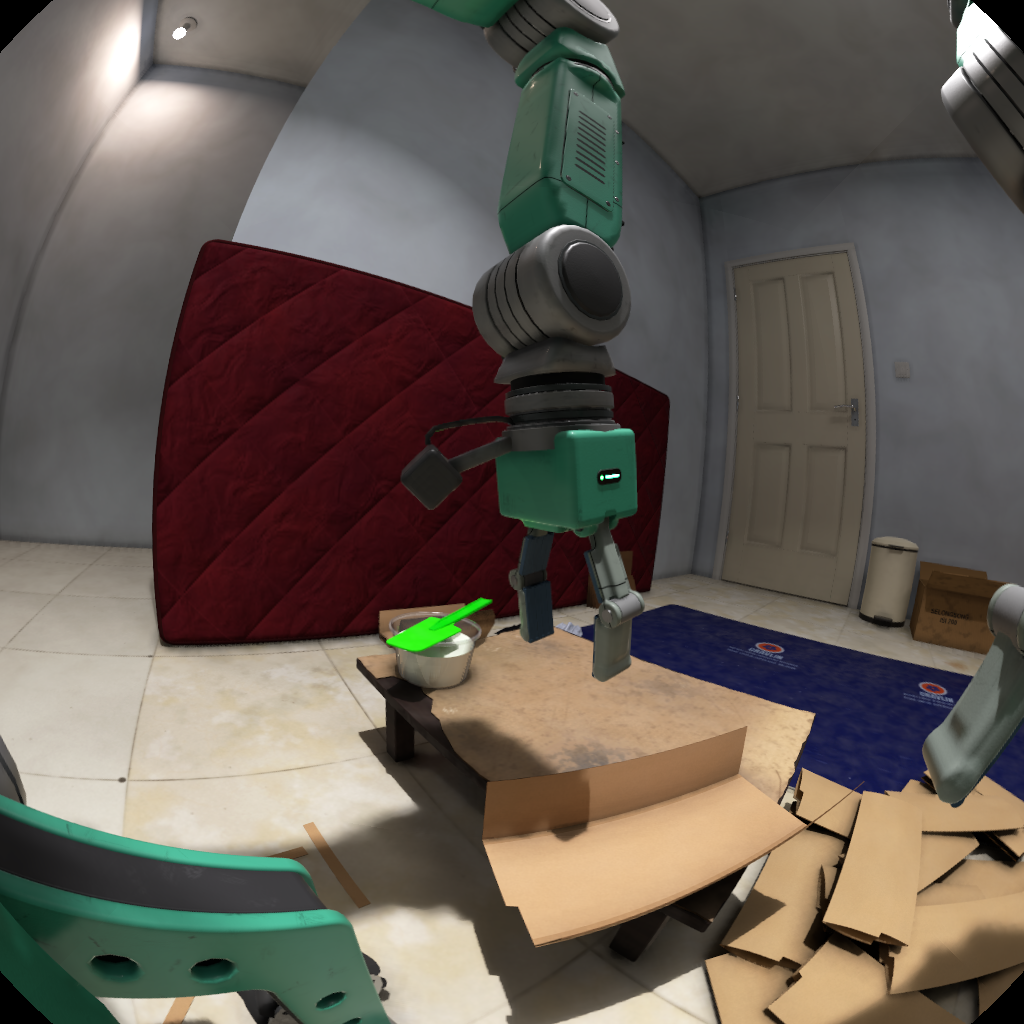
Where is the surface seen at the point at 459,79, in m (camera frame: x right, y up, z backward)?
(-0.213, 1.754, -1.012)

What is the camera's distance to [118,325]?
1.107 m

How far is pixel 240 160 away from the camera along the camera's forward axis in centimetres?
124.8

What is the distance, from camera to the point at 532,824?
0.246 meters

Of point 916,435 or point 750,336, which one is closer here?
point 916,435

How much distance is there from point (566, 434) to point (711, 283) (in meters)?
2.818

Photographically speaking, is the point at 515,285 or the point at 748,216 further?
the point at 748,216

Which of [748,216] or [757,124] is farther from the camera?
[748,216]

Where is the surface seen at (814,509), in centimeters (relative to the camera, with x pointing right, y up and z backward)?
(160.1, 1.3, -179.0)

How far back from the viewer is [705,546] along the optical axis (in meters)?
2.303

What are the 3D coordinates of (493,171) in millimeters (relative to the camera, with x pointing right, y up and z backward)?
(-70, 1283, -1194)

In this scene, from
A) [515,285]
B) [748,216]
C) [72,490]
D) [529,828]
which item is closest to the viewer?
[515,285]

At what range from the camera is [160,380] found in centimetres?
129.9

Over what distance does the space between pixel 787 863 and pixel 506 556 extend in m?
1.040

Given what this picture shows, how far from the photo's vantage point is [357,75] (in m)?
0.785

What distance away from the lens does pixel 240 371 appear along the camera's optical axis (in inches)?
27.65

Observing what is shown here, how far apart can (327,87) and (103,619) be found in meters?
1.714

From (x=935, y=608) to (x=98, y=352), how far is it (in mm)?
3623

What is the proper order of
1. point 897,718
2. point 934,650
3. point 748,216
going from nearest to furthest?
point 897,718 < point 934,650 < point 748,216

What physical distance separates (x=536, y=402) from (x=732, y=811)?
363 millimetres

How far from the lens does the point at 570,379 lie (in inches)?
8.18

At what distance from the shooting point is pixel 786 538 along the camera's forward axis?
191.0 centimetres

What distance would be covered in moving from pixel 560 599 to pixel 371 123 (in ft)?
5.820
